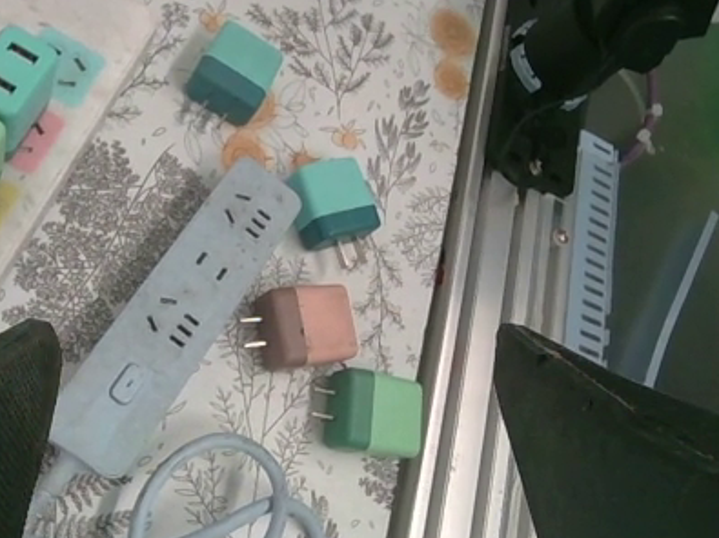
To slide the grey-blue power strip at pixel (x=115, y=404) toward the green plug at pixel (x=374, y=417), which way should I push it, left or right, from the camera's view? right
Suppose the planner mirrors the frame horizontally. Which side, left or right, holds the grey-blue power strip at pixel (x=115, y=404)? right
